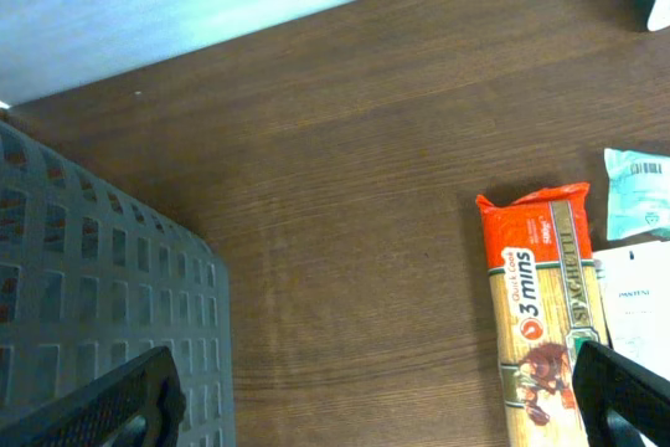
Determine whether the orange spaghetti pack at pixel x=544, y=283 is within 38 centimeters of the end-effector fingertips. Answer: yes
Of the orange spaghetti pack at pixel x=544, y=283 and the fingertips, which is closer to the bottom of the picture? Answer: the fingertips
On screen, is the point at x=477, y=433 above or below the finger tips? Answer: below
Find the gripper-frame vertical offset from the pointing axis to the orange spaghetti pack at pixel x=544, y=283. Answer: 11.0 centimeters down
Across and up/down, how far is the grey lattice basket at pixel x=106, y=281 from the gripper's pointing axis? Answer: 15.7 centimeters left, 5.9 centimeters down
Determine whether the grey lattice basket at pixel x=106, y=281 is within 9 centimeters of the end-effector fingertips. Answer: no
